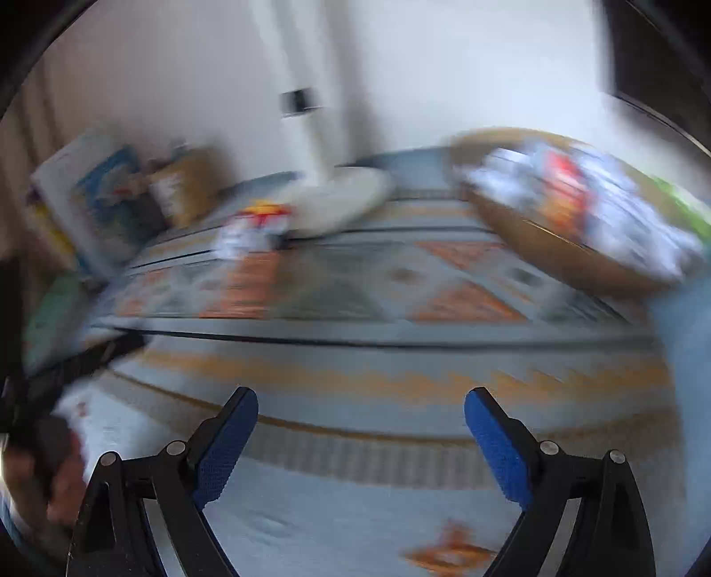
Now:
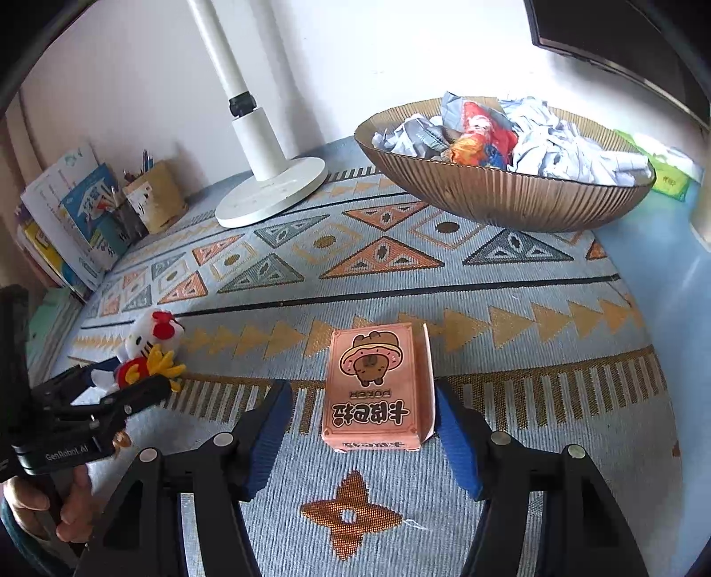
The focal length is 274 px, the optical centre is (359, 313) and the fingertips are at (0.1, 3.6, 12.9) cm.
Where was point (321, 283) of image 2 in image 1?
[403, 325]
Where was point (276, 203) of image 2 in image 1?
[334, 217]
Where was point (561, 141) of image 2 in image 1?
[635, 211]
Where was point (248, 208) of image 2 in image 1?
[302, 218]
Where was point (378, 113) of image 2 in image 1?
[454, 137]
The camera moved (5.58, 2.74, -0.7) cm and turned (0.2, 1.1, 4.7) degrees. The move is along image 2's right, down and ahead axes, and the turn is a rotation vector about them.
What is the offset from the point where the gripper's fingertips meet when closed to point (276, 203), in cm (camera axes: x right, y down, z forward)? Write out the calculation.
Same point in image 1: (334, 217)
Lens distortion: too large to triangulate
Estimated depth ~ 26.5 cm
Right of the camera ~ -8.8 cm
Down from the camera ~ -11.7 cm
Offset = (right, down, depth) - fingertips = (-8.8, -11.7, 26.5) - (0.1, 3.6, 12.9) = (-8.9, -15.3, 13.6) cm
Between the fingers? no
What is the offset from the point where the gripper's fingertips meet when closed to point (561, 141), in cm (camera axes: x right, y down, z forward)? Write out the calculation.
Same point in image 1: (635, 211)
Lens distortion: too large to triangulate
Estimated depth ~ 12.2 cm
Right of the camera ~ 14.1 cm
Down from the camera ~ -12.0 cm
Offset = (right, down, depth) - fingertips = (14.1, -12.0, 12.2) - (0.1, 3.6, 12.9) = (14.0, -15.6, -0.7) cm
Between the fingers? no
